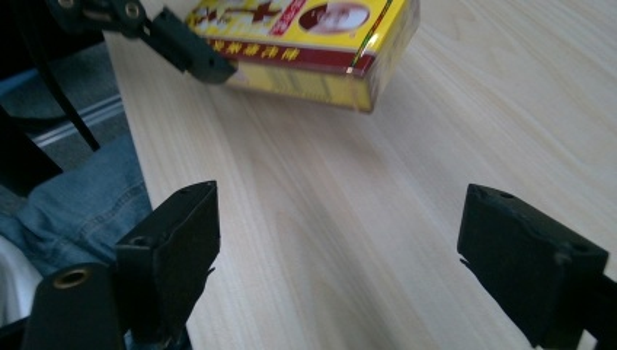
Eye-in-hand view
Operator: Depth of the box at <306, 35> from the viewer (cm)? Just the number.
Robot: 13.6
Operator: What's the depth to pixel <194, 257> (cm)? Just the number.
Robot: 7.9
Operator: Distance of the box at <306, 35> relative to pixel <138, 56> (cm)? Just the number.
Robot: 19.1
Operator: depth from camera for pixel <309, 220>
(Unit: cm) Just the number.
Robot: 18.0
Operator: Where along the depth axis is pixel <315, 184>, counting from the camera (cm)? Just the number.
Robot: 19.0
Operator: Please report the distance between the lens and pixel <243, 187>. (Unit: cm) Just the number.
Robot: 19.5
Operator: Depth reading at pixel <277, 187> (cm)? Just the number.
Robot: 19.2
Operator: camera to pixel <138, 56> distance pls
(Unit: cm) Just the number.
Robot: 26.1
